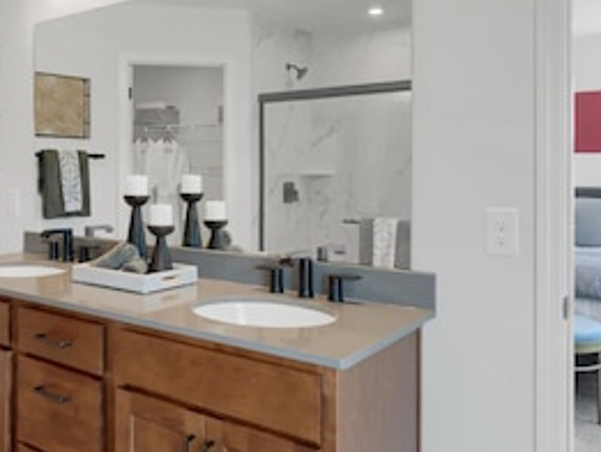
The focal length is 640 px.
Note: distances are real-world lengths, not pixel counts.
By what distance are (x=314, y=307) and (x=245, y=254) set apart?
415 mm

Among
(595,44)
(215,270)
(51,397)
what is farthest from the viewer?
(595,44)

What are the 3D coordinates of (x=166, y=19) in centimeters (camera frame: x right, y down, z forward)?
(-51, -79, 233)

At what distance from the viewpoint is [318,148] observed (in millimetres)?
2088

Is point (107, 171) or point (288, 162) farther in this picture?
point (107, 171)

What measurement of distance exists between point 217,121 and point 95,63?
70 centimetres

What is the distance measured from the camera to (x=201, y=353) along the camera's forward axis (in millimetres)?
1606

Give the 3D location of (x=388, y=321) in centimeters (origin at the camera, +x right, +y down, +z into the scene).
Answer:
(21, 24, 175)

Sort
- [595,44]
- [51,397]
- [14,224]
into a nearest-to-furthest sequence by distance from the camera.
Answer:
[51,397], [14,224], [595,44]

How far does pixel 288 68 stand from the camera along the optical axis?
2.11 metres

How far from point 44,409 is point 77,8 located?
1.64m

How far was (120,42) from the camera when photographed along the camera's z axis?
8.05ft

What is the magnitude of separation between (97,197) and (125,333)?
102 centimetres

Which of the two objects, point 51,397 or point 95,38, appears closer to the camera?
point 51,397

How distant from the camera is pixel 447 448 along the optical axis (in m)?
1.88

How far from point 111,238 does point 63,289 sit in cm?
56

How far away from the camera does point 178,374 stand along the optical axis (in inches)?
64.9

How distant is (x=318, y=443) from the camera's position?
4.74ft

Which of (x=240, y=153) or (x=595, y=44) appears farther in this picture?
(x=595, y=44)

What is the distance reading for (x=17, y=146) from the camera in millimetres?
2838

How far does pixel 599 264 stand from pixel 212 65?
109 inches

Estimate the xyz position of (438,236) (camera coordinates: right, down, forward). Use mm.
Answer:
(370, 21, 1864)

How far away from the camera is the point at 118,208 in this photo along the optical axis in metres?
2.53
